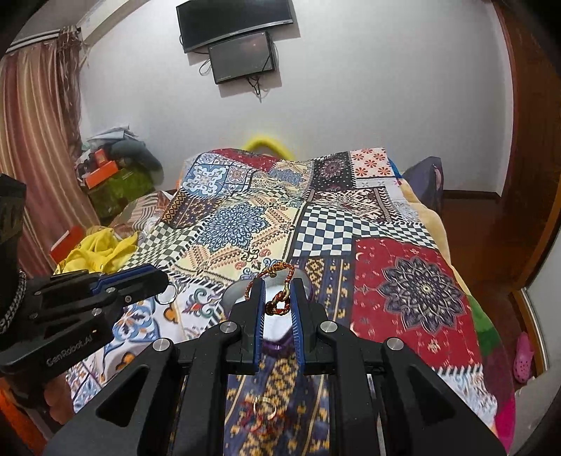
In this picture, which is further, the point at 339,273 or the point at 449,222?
the point at 449,222

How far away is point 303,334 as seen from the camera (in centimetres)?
7.3

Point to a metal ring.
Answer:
[166, 294]

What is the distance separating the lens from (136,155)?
4.549 ft

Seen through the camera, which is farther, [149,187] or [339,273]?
[149,187]

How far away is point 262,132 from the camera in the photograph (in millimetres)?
1340

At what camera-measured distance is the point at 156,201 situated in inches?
39.47

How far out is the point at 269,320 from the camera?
0.20 metres

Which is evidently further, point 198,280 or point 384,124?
point 384,124

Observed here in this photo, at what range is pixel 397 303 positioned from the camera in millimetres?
197

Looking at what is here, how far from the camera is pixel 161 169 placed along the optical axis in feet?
5.31

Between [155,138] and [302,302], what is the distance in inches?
72.64

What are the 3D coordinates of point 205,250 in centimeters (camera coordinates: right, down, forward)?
(-11.1, 2.9, 34.0)

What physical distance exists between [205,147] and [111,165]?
0.74 m

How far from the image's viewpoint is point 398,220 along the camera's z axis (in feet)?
1.26

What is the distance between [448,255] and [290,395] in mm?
431

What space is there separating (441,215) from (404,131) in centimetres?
60.5

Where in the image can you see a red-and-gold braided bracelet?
(277, 298)

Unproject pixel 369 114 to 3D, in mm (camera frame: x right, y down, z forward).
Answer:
(610, -742, 1128)
